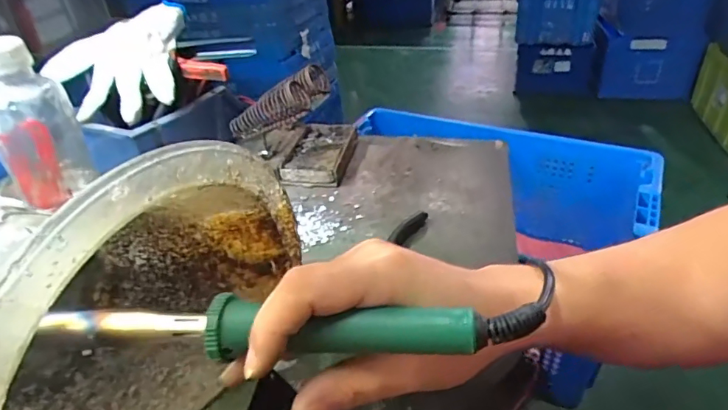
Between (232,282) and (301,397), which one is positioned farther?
(232,282)

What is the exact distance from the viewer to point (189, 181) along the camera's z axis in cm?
21.8

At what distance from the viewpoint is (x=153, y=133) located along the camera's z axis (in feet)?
1.68

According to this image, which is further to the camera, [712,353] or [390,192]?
[390,192]

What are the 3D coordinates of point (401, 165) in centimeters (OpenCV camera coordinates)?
(4.2, -4.4, 55.3)

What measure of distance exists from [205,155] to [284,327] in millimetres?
86

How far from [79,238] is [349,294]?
0.366 ft

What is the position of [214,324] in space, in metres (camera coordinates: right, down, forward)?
(-0.072, 0.057, 0.236)

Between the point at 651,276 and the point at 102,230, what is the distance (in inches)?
12.13

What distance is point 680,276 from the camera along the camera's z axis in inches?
12.41

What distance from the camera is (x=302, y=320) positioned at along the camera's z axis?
0.725ft

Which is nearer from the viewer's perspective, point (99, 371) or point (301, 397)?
point (301, 397)

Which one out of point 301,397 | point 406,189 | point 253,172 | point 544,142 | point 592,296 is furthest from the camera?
point 544,142

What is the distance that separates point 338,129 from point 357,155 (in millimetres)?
48

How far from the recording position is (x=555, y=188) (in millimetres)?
1031

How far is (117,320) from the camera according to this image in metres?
0.26

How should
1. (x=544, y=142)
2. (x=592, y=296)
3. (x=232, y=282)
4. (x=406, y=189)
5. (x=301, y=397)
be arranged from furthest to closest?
(x=544, y=142), (x=406, y=189), (x=232, y=282), (x=592, y=296), (x=301, y=397)

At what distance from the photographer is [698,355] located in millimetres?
327

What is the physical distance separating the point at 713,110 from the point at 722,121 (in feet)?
0.24

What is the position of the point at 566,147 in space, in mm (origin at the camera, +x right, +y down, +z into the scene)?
(405, -114, 990)

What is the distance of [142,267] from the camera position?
319mm

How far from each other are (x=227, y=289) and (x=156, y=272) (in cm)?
4.6

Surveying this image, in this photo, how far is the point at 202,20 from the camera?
1448 mm
